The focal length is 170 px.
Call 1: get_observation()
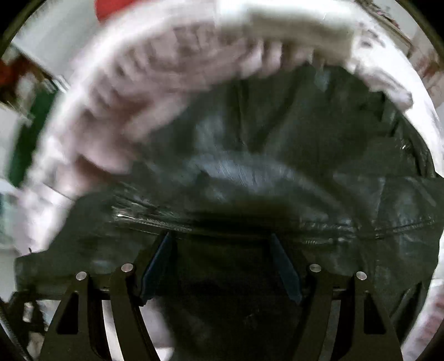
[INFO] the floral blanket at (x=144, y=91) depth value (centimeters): 20.7
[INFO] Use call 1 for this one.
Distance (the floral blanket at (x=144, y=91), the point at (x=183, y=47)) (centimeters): 11.4
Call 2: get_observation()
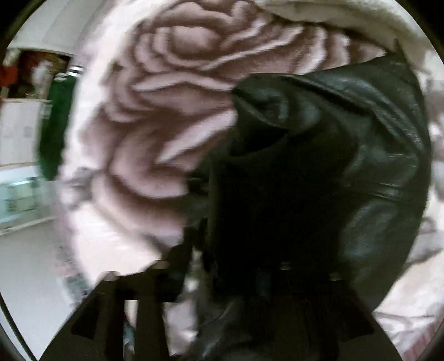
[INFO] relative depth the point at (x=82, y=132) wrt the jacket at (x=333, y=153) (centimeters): 15.7
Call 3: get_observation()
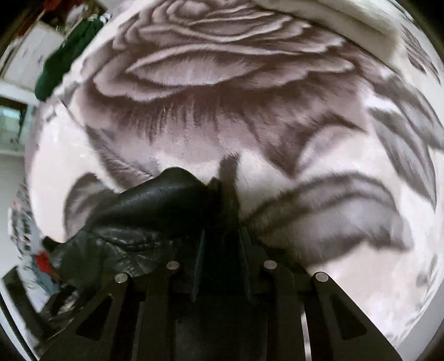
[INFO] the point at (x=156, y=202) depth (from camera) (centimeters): 12.4
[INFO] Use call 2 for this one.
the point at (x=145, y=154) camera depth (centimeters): 23.1
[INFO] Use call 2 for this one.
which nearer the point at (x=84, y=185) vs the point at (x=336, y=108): point at (x=336, y=108)
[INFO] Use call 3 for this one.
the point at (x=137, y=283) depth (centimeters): 6.1
